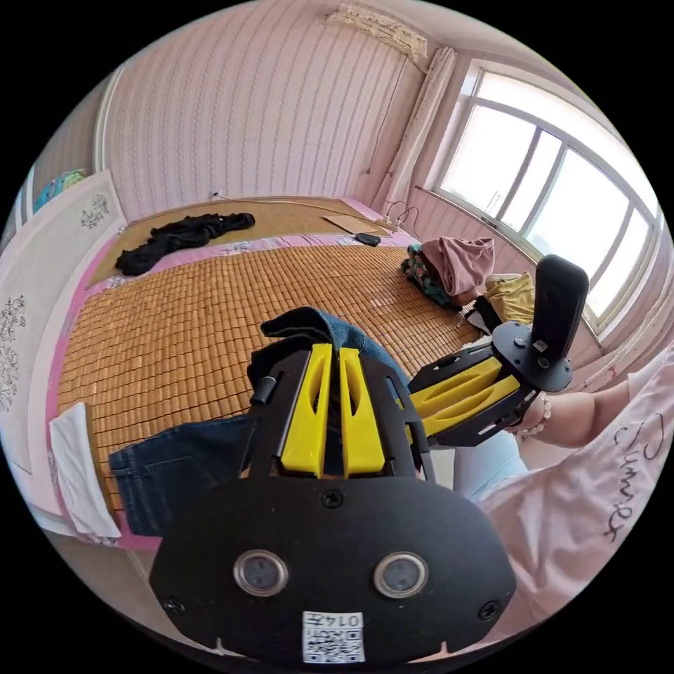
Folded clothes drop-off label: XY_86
Operator: State how much farther from the camera point [222, 189] is than point [411, 281].
Robot: 8.8 in
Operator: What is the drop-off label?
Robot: The drop-off label for the folded clothes is XY_86.
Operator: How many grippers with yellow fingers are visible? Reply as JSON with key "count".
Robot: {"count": 2}
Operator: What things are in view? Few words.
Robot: Bed, woven mat, clothes, window, curtain, grippers
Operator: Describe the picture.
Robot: A person uses black grippers with yellow fingers to handle dark blue denim clothing on a bed covered with a woven mat, in a pink room with a bright window.
Operator: please estimate depth for the bed mat at [182, 316]
Robot: 24.8 in
